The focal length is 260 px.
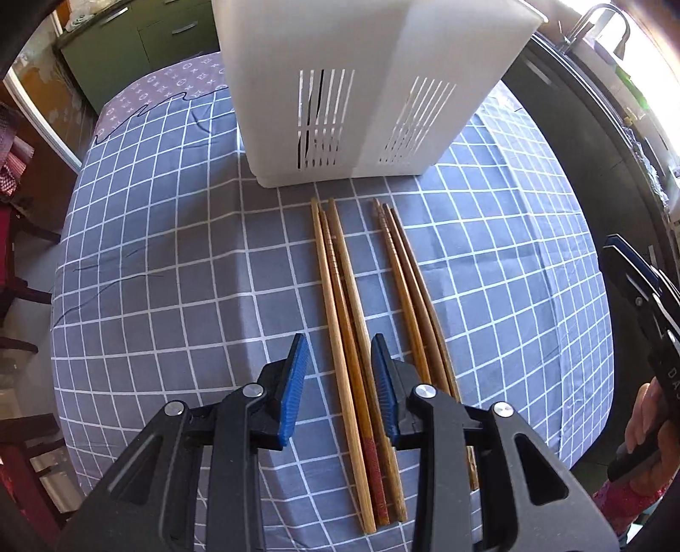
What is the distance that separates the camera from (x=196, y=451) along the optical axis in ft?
0.198

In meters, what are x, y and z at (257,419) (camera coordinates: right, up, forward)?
(-0.025, -0.044, 0.070)

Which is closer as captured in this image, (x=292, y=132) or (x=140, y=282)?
(x=292, y=132)

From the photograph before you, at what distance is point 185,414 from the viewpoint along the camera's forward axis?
0.212ft

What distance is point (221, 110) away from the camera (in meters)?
0.187

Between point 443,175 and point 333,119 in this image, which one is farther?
point 443,175

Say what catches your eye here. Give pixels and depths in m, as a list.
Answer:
- white slotted utensil holder (361, 85): 0.095 m

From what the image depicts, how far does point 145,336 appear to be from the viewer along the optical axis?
0.137 metres

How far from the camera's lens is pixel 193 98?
0.189 meters

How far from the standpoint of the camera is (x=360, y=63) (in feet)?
0.267

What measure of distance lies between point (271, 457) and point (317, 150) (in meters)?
0.188

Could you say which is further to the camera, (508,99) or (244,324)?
(508,99)

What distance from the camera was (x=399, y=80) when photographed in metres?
0.093

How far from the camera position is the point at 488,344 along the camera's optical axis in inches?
6.54

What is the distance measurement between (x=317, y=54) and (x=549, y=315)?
10.17 inches

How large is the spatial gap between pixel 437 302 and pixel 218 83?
29.6 centimetres

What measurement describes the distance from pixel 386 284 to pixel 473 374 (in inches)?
3.63

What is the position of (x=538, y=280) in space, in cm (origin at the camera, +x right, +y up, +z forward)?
(18.2, -0.2, 18.6)
